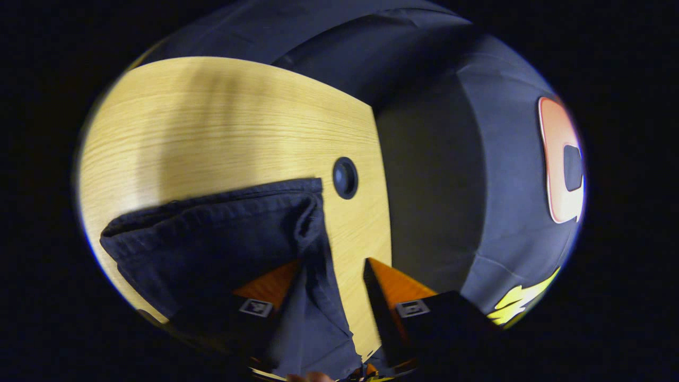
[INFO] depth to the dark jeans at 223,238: 0.092m.
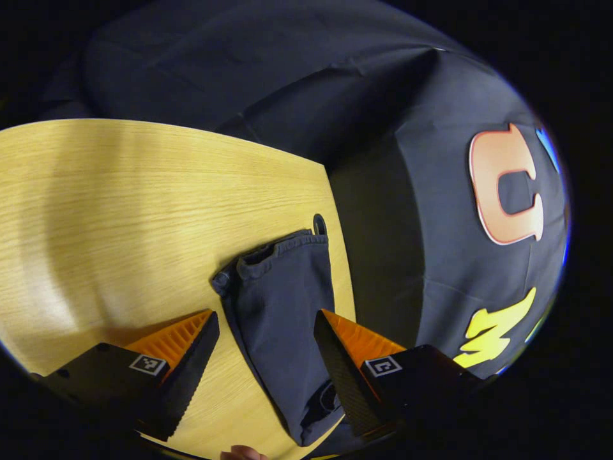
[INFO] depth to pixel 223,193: 0.154m.
